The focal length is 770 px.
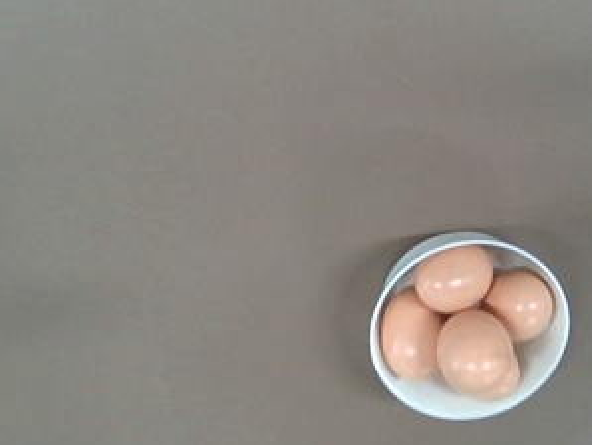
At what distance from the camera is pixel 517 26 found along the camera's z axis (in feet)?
1.37

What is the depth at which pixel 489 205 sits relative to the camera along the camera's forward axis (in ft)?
1.49

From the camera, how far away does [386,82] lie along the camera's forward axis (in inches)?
16.95

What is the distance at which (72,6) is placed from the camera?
0.42m

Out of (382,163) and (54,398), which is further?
(54,398)

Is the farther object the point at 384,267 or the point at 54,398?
the point at 54,398

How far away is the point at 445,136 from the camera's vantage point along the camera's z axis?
1.445 ft

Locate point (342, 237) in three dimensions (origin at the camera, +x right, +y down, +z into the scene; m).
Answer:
(0.029, 0.009, 0.464)

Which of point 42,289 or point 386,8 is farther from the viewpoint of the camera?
point 42,289

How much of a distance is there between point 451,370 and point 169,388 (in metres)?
0.19

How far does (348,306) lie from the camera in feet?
1.58

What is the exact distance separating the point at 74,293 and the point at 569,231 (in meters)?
0.30

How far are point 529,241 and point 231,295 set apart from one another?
0.19 meters

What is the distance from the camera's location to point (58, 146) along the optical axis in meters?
0.45

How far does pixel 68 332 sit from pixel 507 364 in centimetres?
26.7

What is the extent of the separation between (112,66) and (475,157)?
8.31 inches

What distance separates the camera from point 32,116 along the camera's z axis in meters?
0.44

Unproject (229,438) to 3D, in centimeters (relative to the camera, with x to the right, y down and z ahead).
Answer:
(-4.3, 14.3, 51.6)

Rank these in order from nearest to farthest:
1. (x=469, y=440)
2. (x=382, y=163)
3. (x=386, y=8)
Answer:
(x=386, y=8), (x=382, y=163), (x=469, y=440)

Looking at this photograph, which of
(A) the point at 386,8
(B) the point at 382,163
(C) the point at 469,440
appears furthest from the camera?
(C) the point at 469,440

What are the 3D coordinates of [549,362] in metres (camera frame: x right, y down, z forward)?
(0.151, 0.083, 0.445)

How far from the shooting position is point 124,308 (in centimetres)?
48.3

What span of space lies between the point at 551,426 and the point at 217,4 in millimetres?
347
